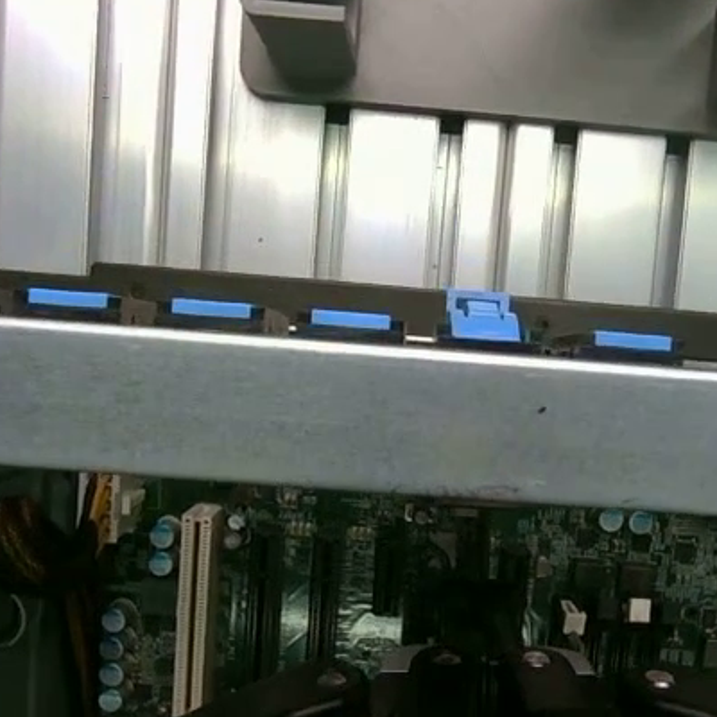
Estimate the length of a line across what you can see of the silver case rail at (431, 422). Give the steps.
Physical size ≈ 1.6 cm
Endpoints: (427, 493), (436, 350)
Apparent size = √((436 − 427)² + (493 − 350)²) = 143 px
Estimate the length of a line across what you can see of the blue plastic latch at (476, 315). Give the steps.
Physical size ≈ 1.1 cm
Endpoints: (449, 315), (515, 315)
Apparent size = 515 − 449 = 66 px
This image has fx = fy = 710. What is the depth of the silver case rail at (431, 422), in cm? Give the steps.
Depth = focal length × physical size ÷ apparent size = 710 × 1.6 ÷ 143 = 7.9 cm
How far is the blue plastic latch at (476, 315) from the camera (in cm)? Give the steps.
Depth = focal length × physical size ÷ apparent size = 710 × 1.1 ÷ 66 = 11.8 cm
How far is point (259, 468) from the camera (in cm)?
8.0
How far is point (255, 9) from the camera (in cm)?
20.0
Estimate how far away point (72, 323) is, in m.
0.08
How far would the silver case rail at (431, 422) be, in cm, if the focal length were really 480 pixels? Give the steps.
Depth = focal length × physical size ÷ apparent size = 480 × 1.6 ÷ 143 = 5.4 cm
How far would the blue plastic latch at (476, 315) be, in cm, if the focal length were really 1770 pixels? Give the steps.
Depth = focal length × physical size ÷ apparent size = 1770 × 1.1 ÷ 66 = 29.5 cm
